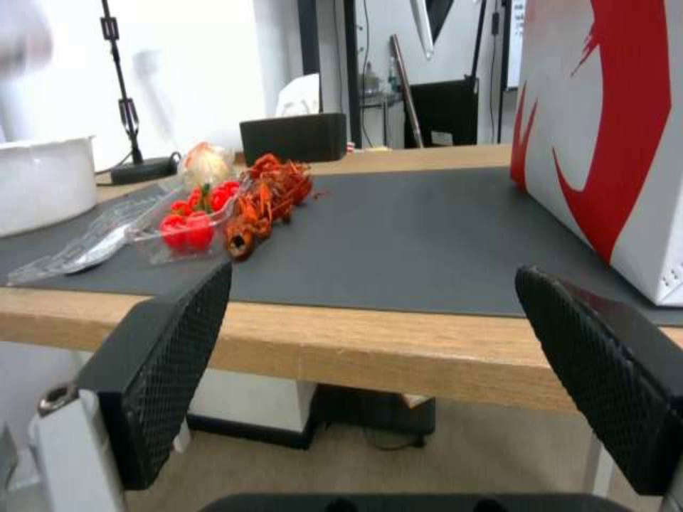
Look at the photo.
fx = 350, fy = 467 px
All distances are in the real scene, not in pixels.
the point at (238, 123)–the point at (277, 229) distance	0.57 m
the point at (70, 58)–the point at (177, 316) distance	1.27 m
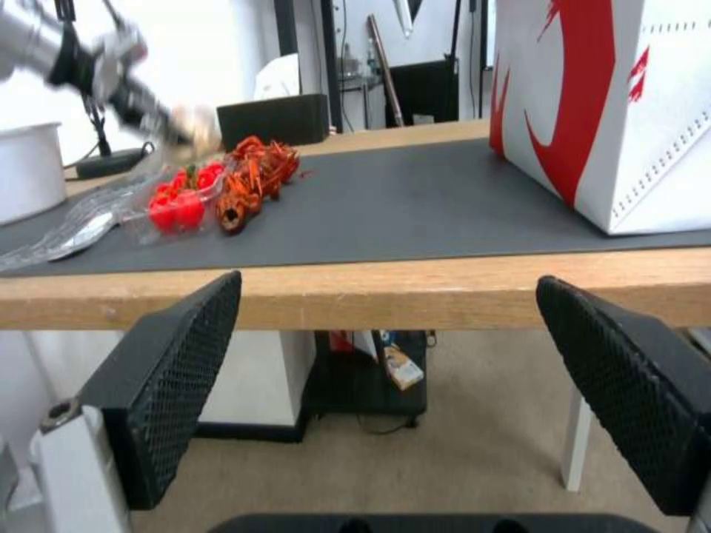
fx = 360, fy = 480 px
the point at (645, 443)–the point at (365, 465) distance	1.12 m
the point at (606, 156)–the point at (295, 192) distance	0.32 m
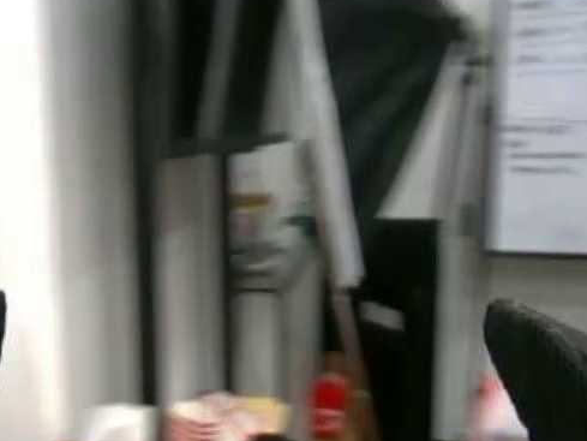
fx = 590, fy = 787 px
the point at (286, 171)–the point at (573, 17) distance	1.20 m
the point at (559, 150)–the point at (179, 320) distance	1.78 m
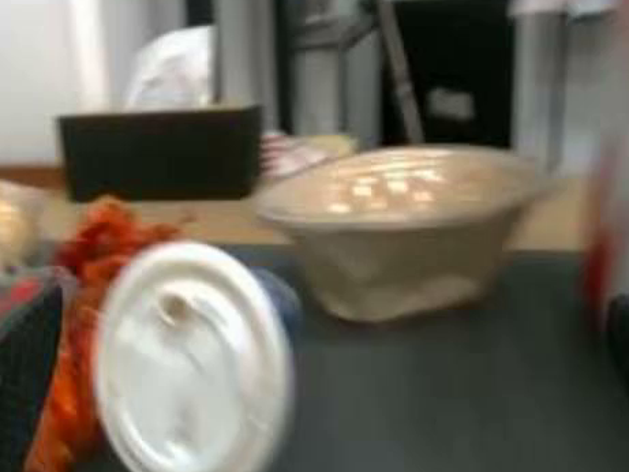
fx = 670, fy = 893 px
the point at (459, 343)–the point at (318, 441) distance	0.13 m
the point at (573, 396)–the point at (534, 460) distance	0.06 m
